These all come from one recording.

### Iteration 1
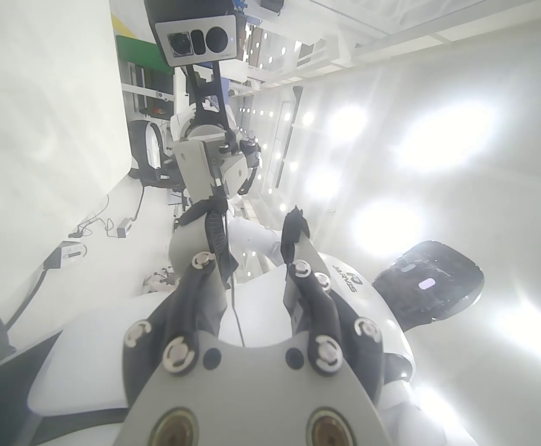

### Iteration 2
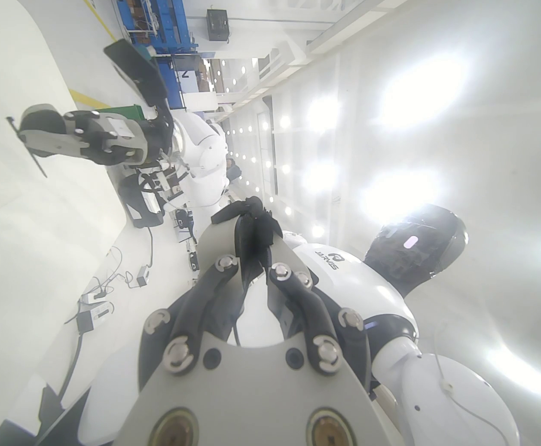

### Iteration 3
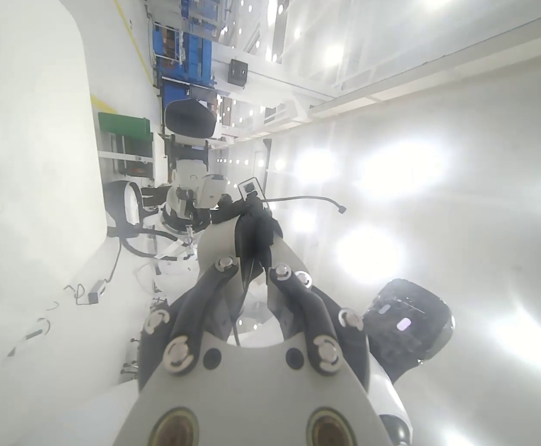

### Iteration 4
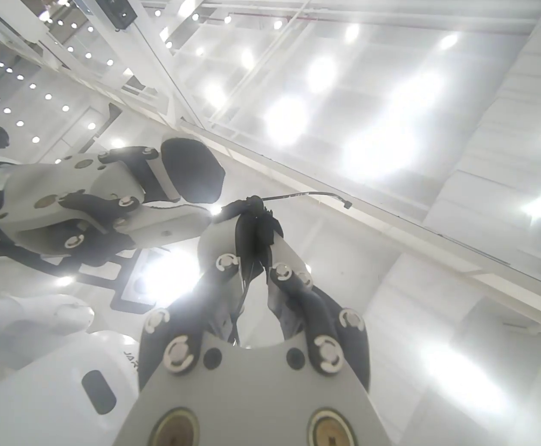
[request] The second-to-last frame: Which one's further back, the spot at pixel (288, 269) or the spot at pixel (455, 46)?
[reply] spot at pixel (455, 46)
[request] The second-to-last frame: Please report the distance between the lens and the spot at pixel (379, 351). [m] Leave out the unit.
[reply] 0.49
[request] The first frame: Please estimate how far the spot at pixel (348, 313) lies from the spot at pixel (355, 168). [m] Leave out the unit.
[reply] 5.28
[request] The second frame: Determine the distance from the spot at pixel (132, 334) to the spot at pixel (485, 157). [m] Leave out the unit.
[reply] 5.22
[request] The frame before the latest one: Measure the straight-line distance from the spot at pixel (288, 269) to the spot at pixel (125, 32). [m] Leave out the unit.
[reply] 4.64
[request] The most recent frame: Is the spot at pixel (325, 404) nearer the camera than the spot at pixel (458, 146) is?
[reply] yes
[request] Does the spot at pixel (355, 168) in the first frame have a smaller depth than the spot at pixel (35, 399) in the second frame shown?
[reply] no
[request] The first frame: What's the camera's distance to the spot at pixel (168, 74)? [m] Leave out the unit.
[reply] 1.99
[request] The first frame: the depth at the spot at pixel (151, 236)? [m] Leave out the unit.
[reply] 3.17
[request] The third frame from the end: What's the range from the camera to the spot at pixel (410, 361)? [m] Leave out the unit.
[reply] 0.32
